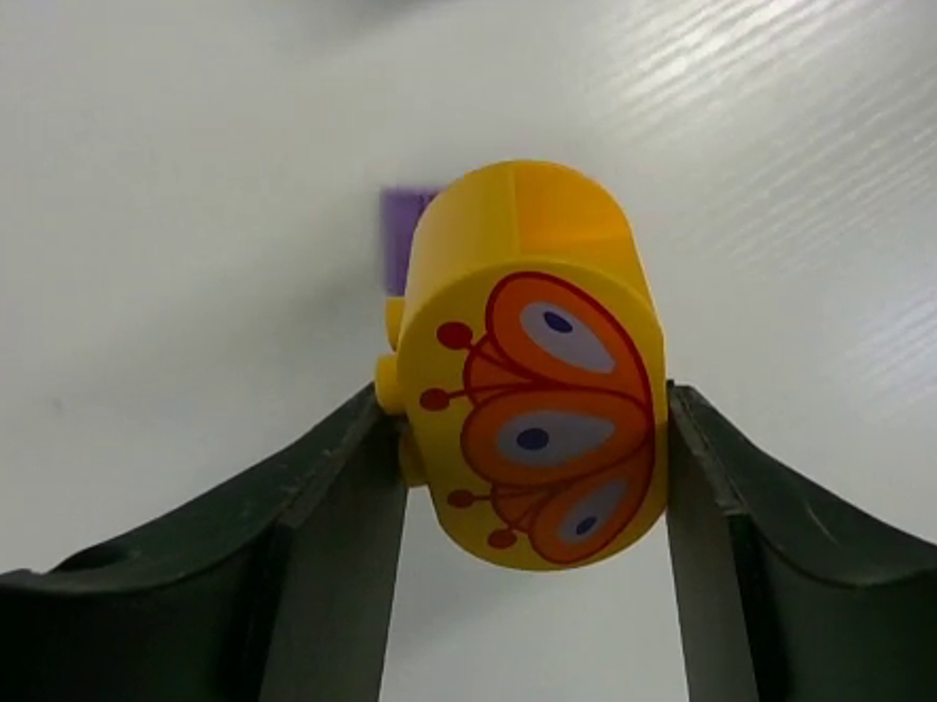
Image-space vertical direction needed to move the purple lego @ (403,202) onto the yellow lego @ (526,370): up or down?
Down.
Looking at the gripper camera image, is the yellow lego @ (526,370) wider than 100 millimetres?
Nope.
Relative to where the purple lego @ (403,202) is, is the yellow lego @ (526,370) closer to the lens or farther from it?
Closer.
